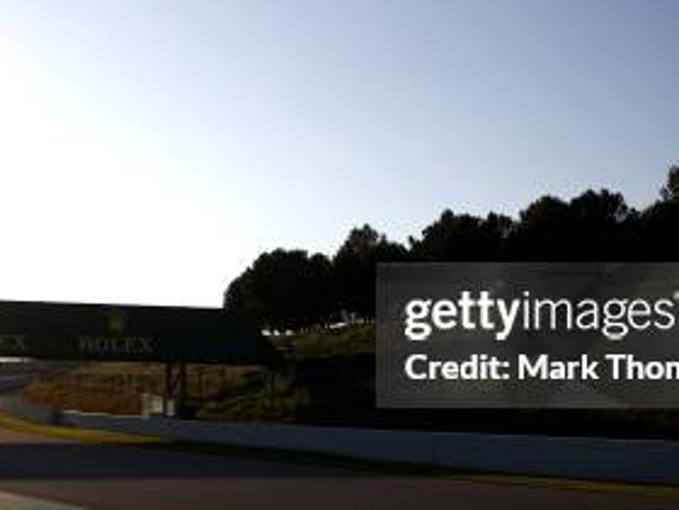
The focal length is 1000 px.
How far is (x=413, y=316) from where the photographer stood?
72660 mm

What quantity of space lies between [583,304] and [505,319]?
207 inches

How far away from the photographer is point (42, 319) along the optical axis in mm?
52257

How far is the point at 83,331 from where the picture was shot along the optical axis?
52.4m

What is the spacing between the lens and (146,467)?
30853 millimetres

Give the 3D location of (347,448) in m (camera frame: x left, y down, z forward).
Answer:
(-0.24, 7.07, 37.81)

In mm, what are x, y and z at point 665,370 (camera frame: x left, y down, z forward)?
(-16872, 5908, 54815)

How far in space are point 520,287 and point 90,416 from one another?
3570 cm

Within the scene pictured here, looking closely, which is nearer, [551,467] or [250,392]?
[551,467]

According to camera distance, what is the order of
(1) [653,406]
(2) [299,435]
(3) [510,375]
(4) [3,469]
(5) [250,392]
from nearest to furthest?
(4) [3,469]
(2) [299,435]
(1) [653,406]
(3) [510,375]
(5) [250,392]

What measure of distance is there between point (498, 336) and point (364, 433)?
1314 inches

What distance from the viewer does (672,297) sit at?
208 feet

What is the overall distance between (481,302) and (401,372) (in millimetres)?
9491

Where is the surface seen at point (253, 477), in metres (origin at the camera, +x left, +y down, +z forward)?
(2.39, 6.04, 27.81)

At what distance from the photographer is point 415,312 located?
72.4 m

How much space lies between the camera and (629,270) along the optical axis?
80298mm

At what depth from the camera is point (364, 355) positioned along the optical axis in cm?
7288

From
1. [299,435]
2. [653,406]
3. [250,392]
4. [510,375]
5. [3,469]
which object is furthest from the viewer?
[250,392]

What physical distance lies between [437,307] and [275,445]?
27900 mm

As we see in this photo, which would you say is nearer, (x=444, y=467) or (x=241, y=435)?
(x=444, y=467)

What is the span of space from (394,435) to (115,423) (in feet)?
88.6

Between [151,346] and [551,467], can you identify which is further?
[151,346]

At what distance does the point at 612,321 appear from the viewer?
2592 inches
